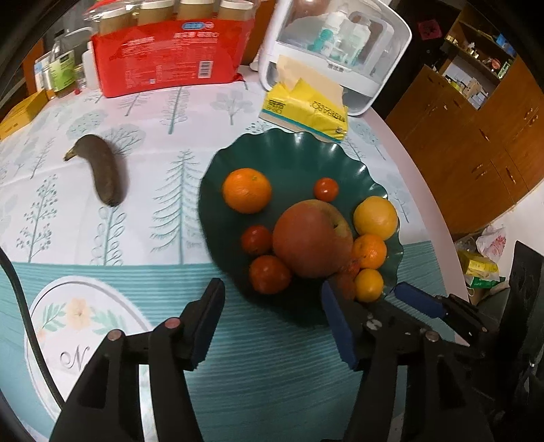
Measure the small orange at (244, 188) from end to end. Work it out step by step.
Actual size ≈ 4.4 cm
Edge pixels: (229, 174), (263, 207)
Size in pixels = √((263 - 229)² + (207 - 174)²) = 47 px
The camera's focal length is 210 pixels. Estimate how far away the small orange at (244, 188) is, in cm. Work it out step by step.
Depth = focal length · actual size / size in pixels = 210 · 4.4 / 47 = 19.7 cm
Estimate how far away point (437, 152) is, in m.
1.192
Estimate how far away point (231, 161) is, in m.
0.216
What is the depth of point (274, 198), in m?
0.225
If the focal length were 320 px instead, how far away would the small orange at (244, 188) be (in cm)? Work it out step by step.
Depth = focal length · actual size / size in pixels = 320 · 4.4 / 47 = 30.0 cm
